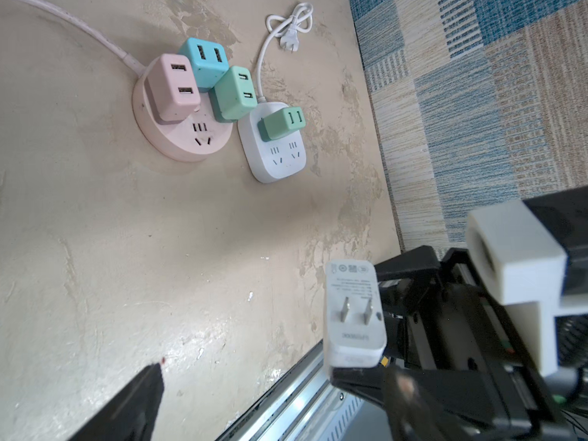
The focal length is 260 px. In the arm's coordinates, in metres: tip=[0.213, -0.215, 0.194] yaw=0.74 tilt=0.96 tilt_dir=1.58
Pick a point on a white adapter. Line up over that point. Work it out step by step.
White adapter: pixel (353, 314)
Going straight down, the gripper lands at: (122, 295)
Error right in the image ≈ 0.073 m
Error up in the image ≈ 0.001 m
Image right, in the arm's axes = (cos(yaw), sin(yaw)) = (cos(0.74), sin(0.74)) = (0.738, 0.674)
Image up, in the arm's axes = (-sin(yaw), cos(yaw)) = (-0.674, 0.738)
Move = error right × image right + error up × image up = 0.073 × (0.738, 0.674) + 0.001 × (-0.674, 0.738) = (0.053, 0.050) m
New position = tip + move = (0.213, -0.215) + (0.053, 0.050) = (0.266, -0.165) m
Length of the move = √(0.053² + 0.050²) = 0.073 m
Already lined up (within 0.02 m)? 0.073 ≥ 0.02, so no
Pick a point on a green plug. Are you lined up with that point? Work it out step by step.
Green plug: pixel (284, 121)
Going straight down, the gripper lands at: (122, 295)
Error right in the image ≈ 0.135 m
Error up in the image ≈ 0.176 m
Image right, in the arm's axes = (cos(yaw), sin(yaw)) = (cos(0.74), sin(0.74)) = (0.738, 0.674)
Image up, in the arm's axes = (-sin(yaw), cos(yaw)) = (-0.674, 0.738)
Move = error right × image right + error up × image up = 0.135 × (0.738, 0.674) + 0.176 × (-0.674, 0.738) = (-0.019, 0.221) m
New position = tip + move = (0.213, -0.215) + (-0.019, 0.221) = (0.194, 0.006) m
Length of the move = √((-0.019)² + 0.221²) = 0.222 m
Lined up (within 0.02 m)? 0.222 ≥ 0.02, so no
